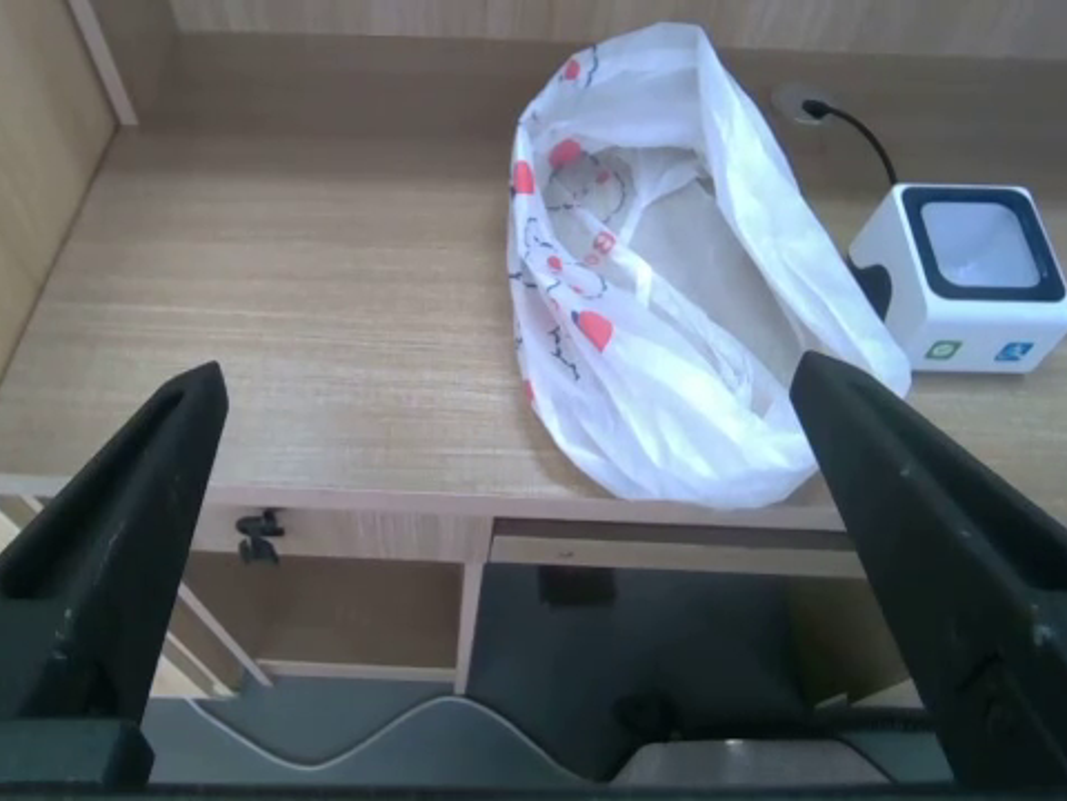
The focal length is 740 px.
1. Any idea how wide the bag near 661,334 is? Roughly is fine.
21 centimetres.
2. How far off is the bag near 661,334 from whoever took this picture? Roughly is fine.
38 centimetres.
